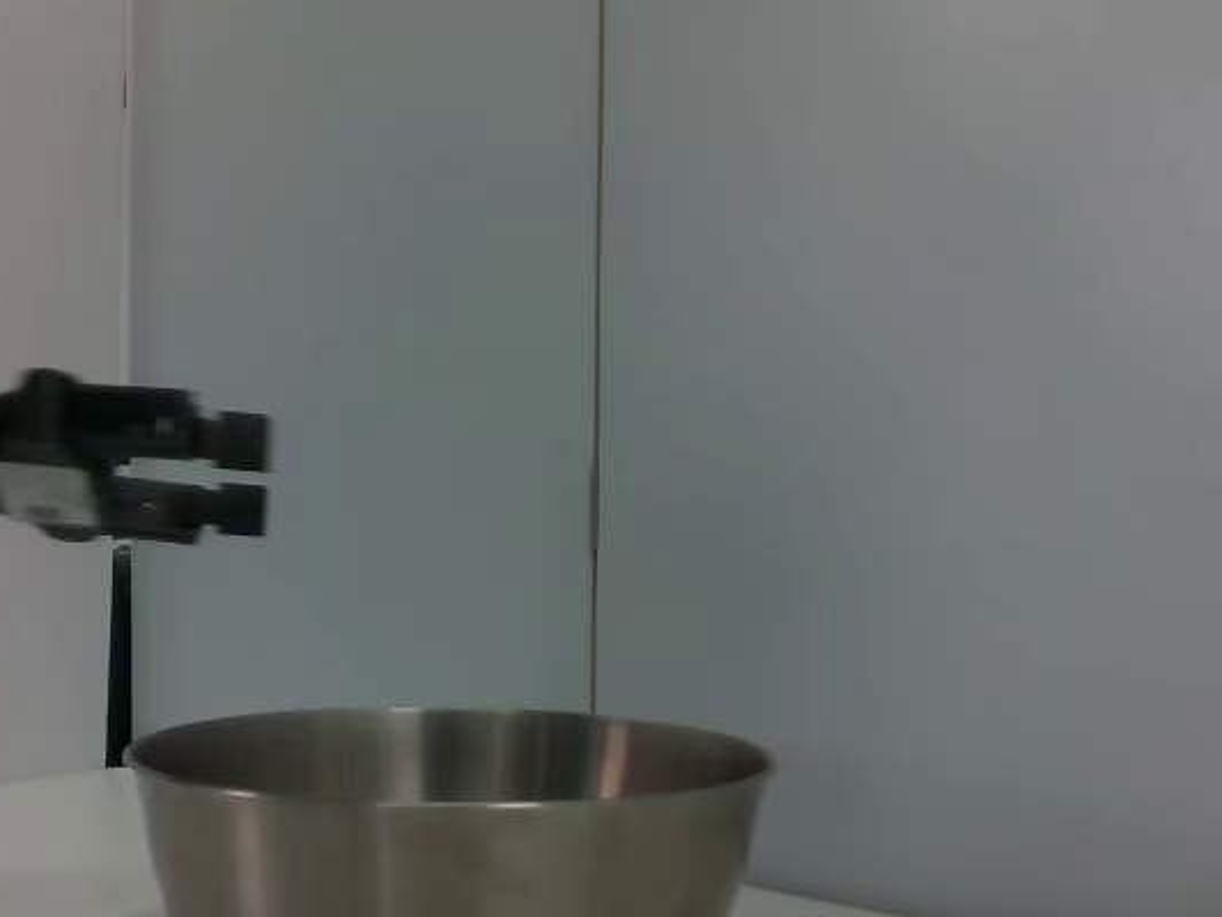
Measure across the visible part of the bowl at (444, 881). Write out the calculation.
Real size ≈ 18.7 cm
Opposite edges: (161, 890), (736, 890)
Apparent size = 736 - 161 = 575 px
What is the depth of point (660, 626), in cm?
72.1
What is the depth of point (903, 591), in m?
0.643
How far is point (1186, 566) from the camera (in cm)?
57.2
